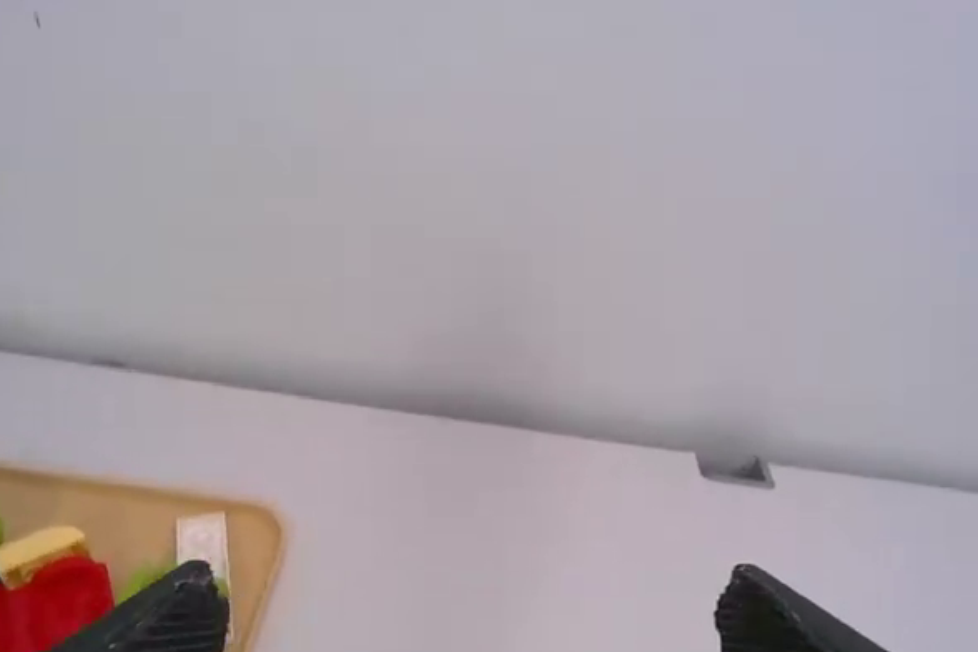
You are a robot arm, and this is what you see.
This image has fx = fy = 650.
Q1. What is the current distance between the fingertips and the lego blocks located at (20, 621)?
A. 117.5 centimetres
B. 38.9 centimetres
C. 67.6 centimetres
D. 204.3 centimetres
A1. B

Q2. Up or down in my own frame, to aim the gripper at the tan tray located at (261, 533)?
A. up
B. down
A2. B

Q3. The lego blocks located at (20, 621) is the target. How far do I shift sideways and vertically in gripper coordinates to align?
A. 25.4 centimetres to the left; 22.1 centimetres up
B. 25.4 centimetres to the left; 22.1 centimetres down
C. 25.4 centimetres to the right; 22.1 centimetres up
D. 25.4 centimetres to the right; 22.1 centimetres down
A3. B

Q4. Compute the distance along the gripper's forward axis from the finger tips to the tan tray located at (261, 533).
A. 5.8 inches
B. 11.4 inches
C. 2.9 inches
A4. B

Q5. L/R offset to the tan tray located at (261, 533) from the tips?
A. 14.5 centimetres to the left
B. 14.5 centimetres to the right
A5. A

